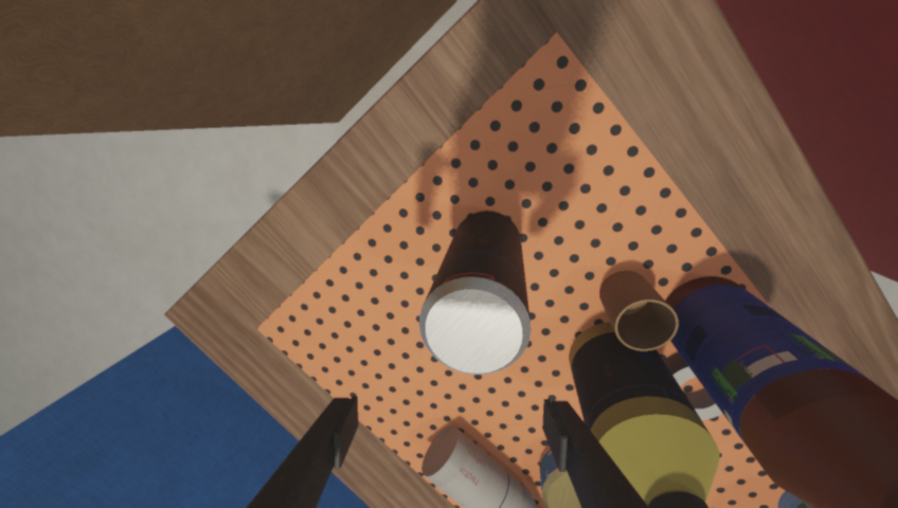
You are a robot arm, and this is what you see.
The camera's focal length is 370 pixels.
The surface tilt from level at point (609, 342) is 90°.
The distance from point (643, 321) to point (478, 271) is 18 centimetres.
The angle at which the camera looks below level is 68°.
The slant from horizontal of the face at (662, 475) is 53°.
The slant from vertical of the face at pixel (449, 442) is 0°.
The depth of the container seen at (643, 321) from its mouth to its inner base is 5 centimetres.
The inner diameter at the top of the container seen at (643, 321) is 4 centimetres.
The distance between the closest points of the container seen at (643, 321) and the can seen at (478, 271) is 7 centimetres.
